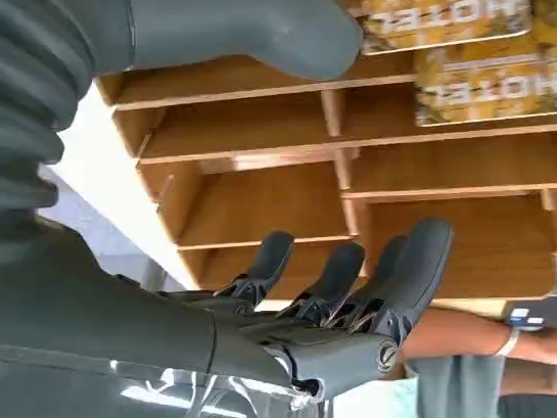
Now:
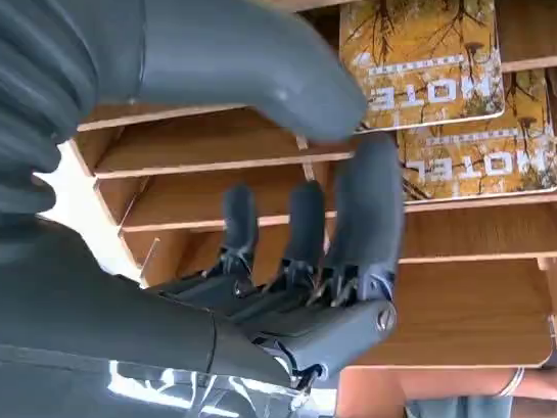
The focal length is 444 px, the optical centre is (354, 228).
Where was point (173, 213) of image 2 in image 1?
[191, 144]
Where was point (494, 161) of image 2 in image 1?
[510, 85]
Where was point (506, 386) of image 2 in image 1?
[500, 348]
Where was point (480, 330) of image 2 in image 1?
[488, 265]
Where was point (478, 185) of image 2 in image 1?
[495, 108]
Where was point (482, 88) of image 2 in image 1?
[507, 7]
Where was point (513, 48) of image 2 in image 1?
out of view
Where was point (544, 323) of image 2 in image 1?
[548, 258]
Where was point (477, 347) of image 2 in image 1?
[484, 280]
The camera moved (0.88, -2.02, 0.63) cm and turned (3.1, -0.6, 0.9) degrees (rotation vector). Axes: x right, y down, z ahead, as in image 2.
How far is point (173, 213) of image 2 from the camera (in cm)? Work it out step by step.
In image 1: (191, 144)
Lens distortion: small
Without the rotation = (191, 144) rotated by (-3.1, 0.6, -0.9) degrees = (197, 171)
Shift in y = 171 − 213 = -42 px
Pixels from centre = 171 − 228 = -57 px
Depth = (focal length × move down − pixels from centre × move ahead) ÷ shift = (444 × (-2.02) − (-57) × 0.63) ÷ (-42) = (-896.88 − (-35.91)) ÷ (-42) = -860.97 ÷ (-42) = 20.5 cm
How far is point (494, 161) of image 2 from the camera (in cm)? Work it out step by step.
In image 1: (510, 85)
Lens distortion: small
Without the rotation = (510, 85) rotated by (-3.1, 0.6, -0.9) degrees = (511, 108)
Shift in y = 108 − 161 = -53 px
Pixels from centre = 108 − 228 = -120 px
Depth = (focal length × move down − pixels from centre × move ahead) ÷ shift = (444 × (-2.02) − (-120) × 0.63) ÷ (-53) = (-896.88 − (-75.6)) ÷ (-53) = -821.28 ÷ (-53) = 15.5 cm
